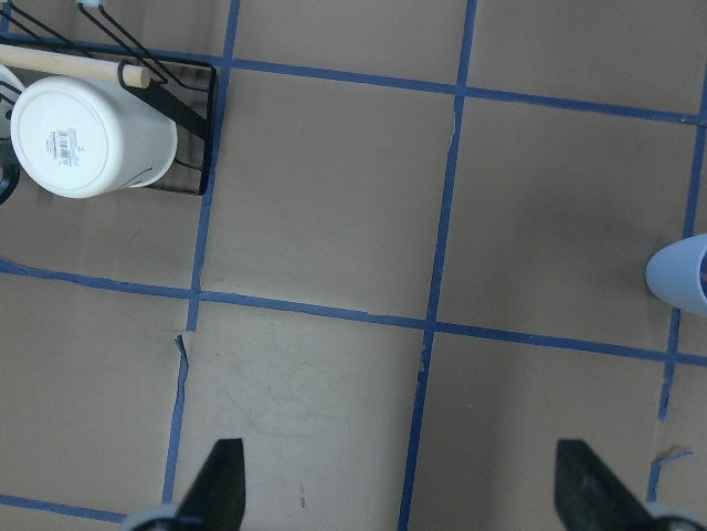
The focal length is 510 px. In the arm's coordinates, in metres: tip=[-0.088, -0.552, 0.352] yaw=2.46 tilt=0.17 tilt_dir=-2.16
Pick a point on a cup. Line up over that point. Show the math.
Cup: at (679, 276)
Spot straight below the gripper: (378, 343)
Gap right in the image: about 0.257 m
Gap up in the image: about 0.061 m
Image right, in the arm's axes = (cos(yaw), sin(yaw)) = (cos(2.46), sin(2.46)) = (-0.777, 0.630)
Image up, in the arm's axes = (-sin(yaw), cos(yaw)) = (-0.630, -0.777)
Move = gap right * image right + gap up * image up = 0.257 * (-0.777, 0.630) + 0.061 * (-0.630, -0.777) = (-0.238, 0.115) m
Target = tip + move = (-0.088, -0.552) + (-0.238, 0.115) = (-0.326, -0.437) m
Length of the move = sqrt((-0.238)^2 + 0.115^2) = 0.264 m
Lined up already (within 0.02 m)? 0.264 >= 0.02, so no
